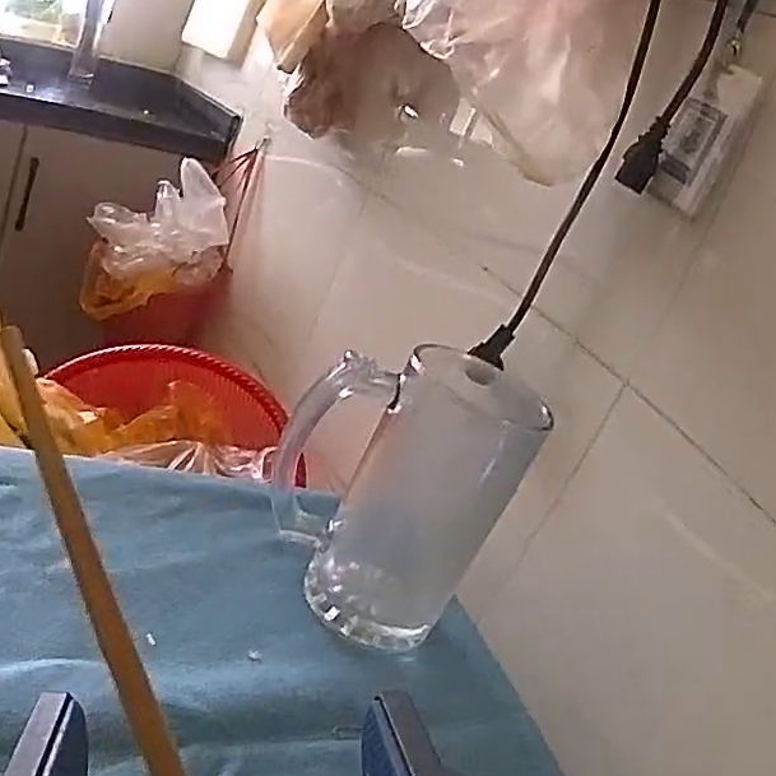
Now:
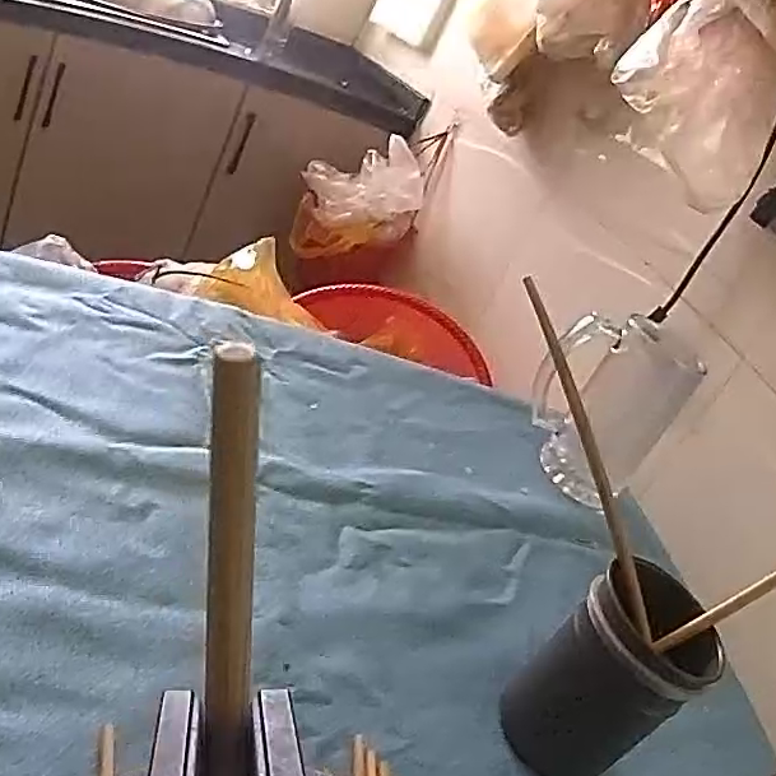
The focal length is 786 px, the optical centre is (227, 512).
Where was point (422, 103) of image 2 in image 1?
[233, 122]
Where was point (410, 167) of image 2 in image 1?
[209, 195]
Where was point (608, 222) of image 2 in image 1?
[434, 223]
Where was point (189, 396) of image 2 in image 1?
out of view
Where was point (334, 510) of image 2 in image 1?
out of view
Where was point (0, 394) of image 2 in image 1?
out of view
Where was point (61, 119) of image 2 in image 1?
out of view
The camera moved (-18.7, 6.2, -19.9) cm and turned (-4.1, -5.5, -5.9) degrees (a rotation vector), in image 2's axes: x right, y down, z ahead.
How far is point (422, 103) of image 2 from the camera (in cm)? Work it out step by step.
Same point in image 1: (233, 122)
Lens distortion: too large to triangulate
Depth by eye ≈ 136.5 cm
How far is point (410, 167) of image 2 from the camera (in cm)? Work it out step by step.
Same point in image 1: (209, 195)
Lens distortion: too large to triangulate
Depth by eye ≈ 121.1 cm
